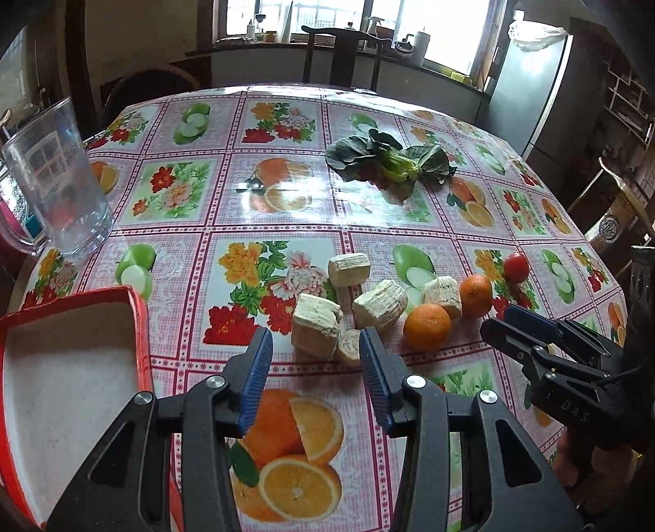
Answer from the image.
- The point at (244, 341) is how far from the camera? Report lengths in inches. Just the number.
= 6.2
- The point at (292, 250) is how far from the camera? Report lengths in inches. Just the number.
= 8.2
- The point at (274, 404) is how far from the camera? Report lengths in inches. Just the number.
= 5.4
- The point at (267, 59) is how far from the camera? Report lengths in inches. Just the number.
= 39.4
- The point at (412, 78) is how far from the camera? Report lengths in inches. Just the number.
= 43.3
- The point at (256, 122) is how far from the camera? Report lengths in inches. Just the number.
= 11.6
